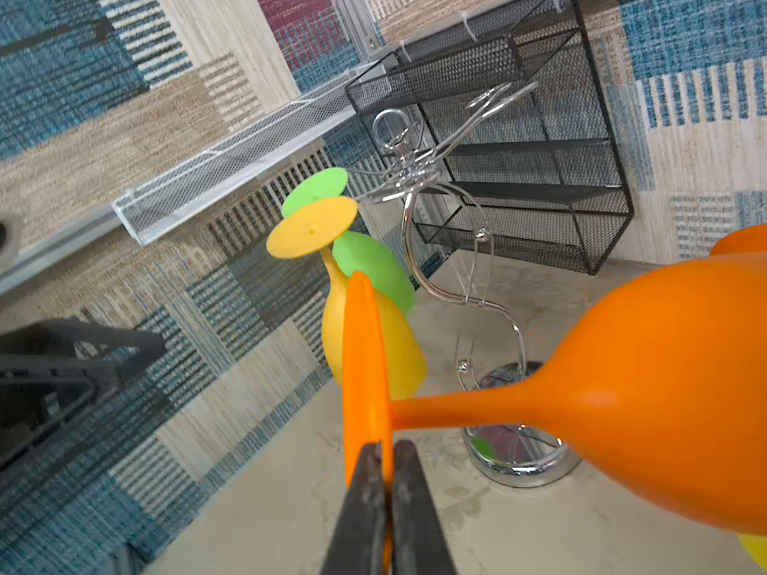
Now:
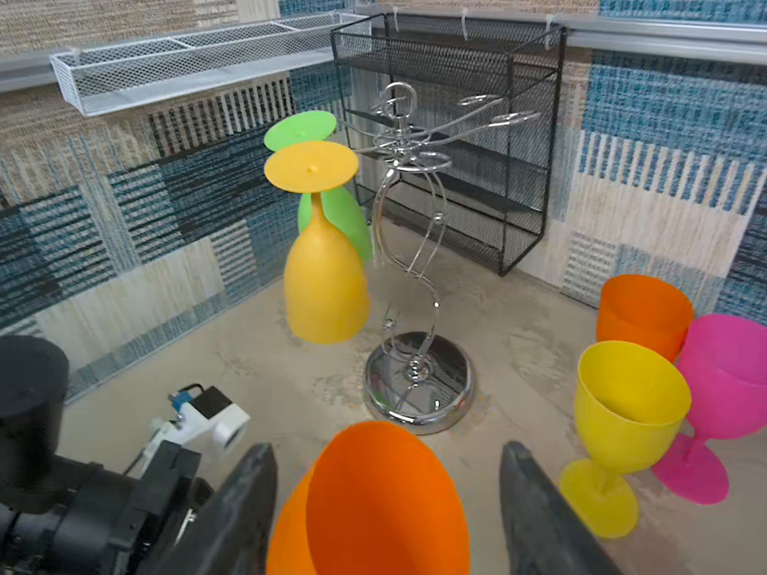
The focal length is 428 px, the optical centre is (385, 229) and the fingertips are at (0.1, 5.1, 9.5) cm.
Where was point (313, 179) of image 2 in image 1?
[316, 238]
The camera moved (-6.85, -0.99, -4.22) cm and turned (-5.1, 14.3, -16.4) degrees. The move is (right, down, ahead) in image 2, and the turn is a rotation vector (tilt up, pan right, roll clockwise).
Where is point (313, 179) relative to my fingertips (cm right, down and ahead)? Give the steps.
Match in image 1: (316, 238)
Lens distortion: small
Without the rotation = (316, 238) rotated by (5.1, -14.3, 16.4) degrees = (206, 162)
Shift in x = 206 - 313 = -107 px
Pixels from centre = 206 - 385 = -179 px
Depth = (focal length * move right - pixels from centre * move ahead) / shift = (428 * (-6.85) - (-179) * (-4.22)) / (-107) = (-2931.8 - 755.38) / (-107) = -3687.18 / (-107) = 34.5 cm
Right of the camera: about -5.8 cm
Down from the camera: about -3.8 cm
Offset = (right, down, depth) - fingertips = (-5.8, -3.8, 34.5) - (0.1, 5.1, 9.5) = (-5.9, -8.9, 25.0) cm
Between the fingers? no
